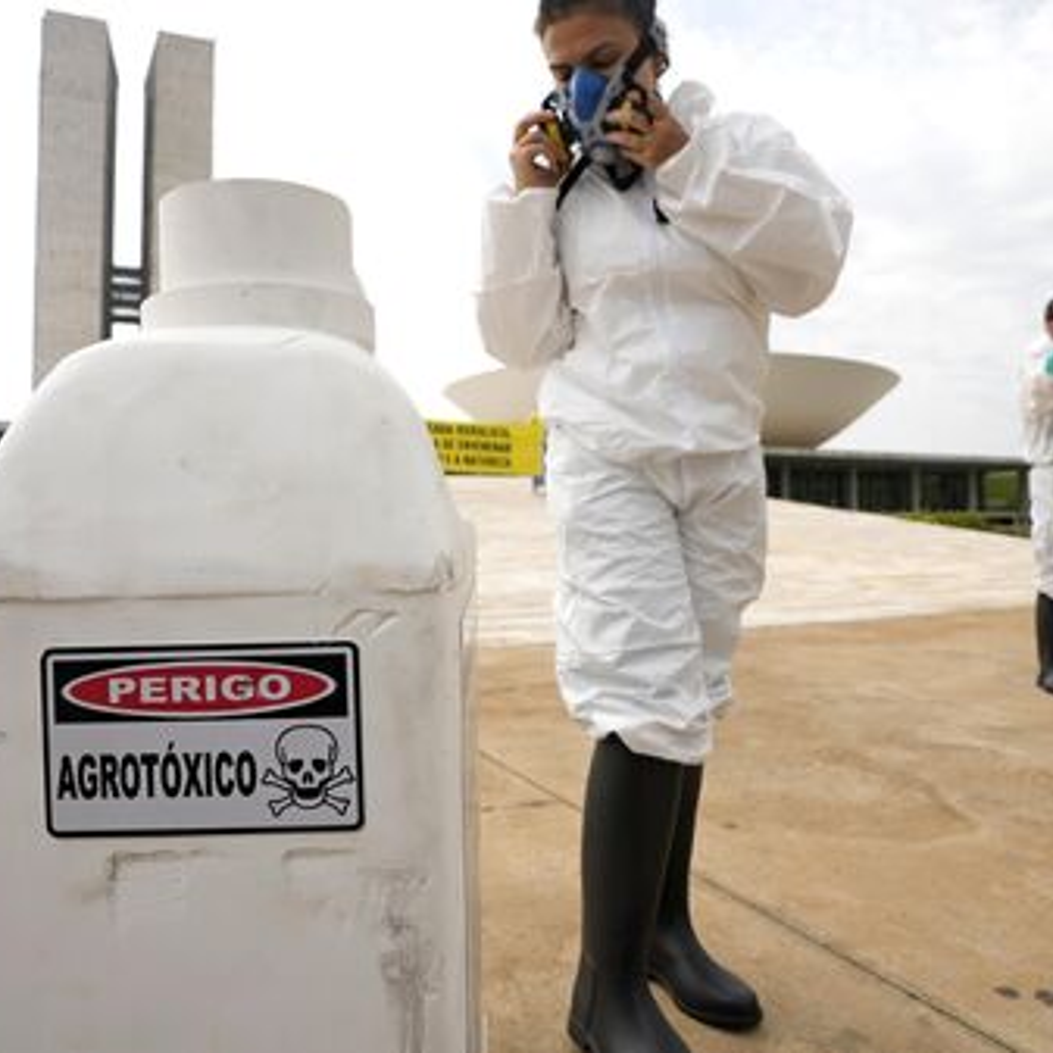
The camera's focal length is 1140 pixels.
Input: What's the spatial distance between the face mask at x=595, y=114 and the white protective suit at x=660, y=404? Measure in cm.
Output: 48.6 cm.
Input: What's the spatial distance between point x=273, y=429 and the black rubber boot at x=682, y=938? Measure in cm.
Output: 122.0 cm.
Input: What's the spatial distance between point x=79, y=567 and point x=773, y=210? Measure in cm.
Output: 112.5 cm.
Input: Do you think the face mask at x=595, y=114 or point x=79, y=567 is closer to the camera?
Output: Point x=79, y=567.
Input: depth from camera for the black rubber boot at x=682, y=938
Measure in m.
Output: 1.927 m.
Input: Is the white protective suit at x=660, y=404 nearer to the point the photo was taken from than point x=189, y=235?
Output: No.
